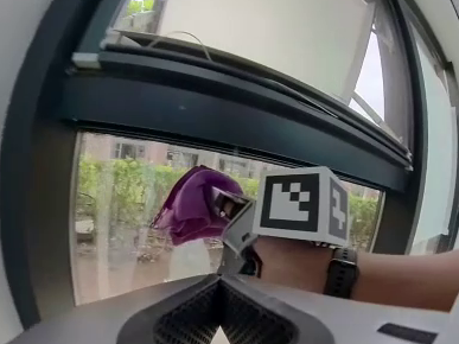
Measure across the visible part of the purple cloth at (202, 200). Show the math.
Physical size: about 13.9 cm
Opposite edges: (177, 245), (219, 172)
Size in pixels = sqrt((219 - 177)^2 + (245 - 172)^2) = 84 px
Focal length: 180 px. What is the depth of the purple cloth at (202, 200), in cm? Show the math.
Depth = focal length * physical size / size in pixels = 180 * 13.9 / 84 = 29.8 cm
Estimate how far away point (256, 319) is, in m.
0.07
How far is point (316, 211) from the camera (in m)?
0.13
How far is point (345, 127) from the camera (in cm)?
27.6
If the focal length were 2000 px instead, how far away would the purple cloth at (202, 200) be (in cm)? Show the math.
Depth = focal length * physical size / size in pixels = 2000 * 13.9 / 84 = 331.0 cm
